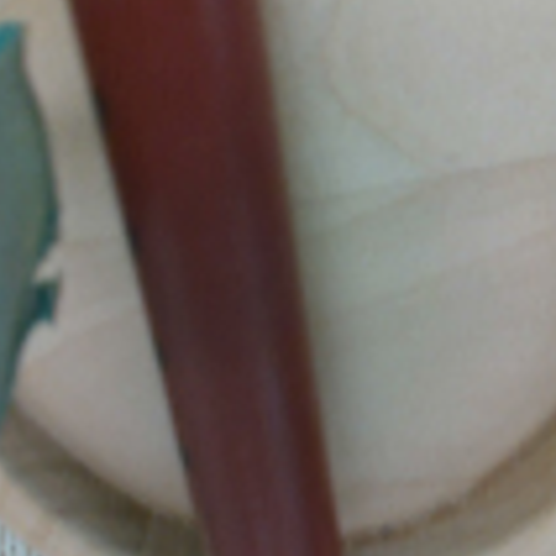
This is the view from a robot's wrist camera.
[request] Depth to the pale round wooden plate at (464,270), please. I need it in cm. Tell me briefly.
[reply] The z-distance from the camera to the pale round wooden plate at (464,270) is 8.6 centimetres.
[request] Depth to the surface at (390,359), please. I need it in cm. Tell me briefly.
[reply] The z-distance from the camera to the surface at (390,359) is 9.1 centimetres.
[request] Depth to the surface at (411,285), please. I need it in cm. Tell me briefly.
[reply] The z-distance from the camera to the surface at (411,285) is 8.7 centimetres.
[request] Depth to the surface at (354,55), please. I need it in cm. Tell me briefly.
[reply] The z-distance from the camera to the surface at (354,55) is 7.7 centimetres.
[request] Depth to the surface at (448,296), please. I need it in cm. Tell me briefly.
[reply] The z-distance from the camera to the surface at (448,296) is 8.7 centimetres.
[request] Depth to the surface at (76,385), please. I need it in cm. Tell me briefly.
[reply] The z-distance from the camera to the surface at (76,385) is 10.2 centimetres.
